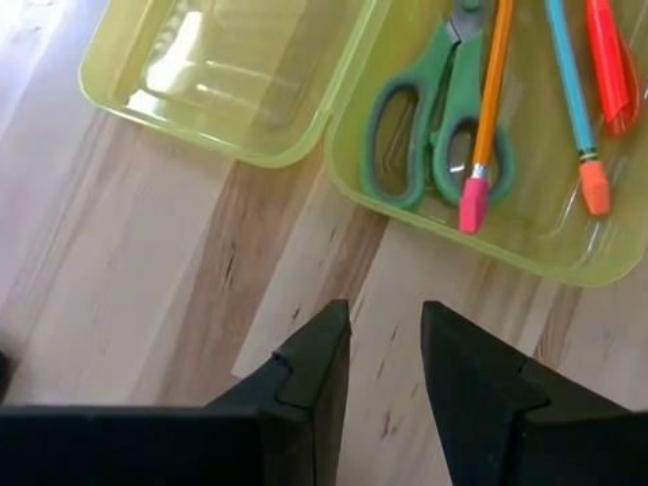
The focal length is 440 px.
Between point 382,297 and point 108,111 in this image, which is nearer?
point 382,297

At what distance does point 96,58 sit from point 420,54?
18.5 cm

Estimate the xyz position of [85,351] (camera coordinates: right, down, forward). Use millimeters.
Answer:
(-129, 59, 244)

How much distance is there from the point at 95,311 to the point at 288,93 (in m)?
0.158

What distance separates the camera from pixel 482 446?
6.8 cm

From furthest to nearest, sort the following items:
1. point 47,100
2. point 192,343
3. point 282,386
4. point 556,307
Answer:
point 47,100 → point 192,343 → point 556,307 → point 282,386

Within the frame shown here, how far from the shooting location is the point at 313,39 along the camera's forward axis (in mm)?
238

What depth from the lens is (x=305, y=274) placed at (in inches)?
8.92

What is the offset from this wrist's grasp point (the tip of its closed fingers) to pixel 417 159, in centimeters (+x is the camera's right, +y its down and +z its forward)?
(2.7, -6.0, 9.8)

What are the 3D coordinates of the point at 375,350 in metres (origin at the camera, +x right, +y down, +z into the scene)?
(0.026, 0.054, 0.218)

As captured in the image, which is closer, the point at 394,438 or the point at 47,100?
the point at 394,438

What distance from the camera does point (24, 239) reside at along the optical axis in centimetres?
25.7

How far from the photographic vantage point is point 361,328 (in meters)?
0.220

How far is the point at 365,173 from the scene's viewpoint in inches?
8.12

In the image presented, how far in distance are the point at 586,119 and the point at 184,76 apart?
212 mm

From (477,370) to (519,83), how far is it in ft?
0.634

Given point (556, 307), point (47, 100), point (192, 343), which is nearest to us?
point (556, 307)

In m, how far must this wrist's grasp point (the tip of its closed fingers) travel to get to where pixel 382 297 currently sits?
0.111

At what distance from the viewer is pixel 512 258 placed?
192 millimetres

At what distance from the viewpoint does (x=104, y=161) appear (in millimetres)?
253

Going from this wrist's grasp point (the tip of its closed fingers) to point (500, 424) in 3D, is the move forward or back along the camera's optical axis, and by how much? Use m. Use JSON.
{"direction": "back", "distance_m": 0.047}

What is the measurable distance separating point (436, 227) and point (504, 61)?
0.094 m

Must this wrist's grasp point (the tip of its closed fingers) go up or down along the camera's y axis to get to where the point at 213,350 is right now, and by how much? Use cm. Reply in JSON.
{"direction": "down", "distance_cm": 3.6}

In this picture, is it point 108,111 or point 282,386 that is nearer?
point 282,386

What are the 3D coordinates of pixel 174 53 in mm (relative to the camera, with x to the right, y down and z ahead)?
(-84, -107, 252)

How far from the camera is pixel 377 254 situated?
0.221 m

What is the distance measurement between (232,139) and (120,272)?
9.5 cm
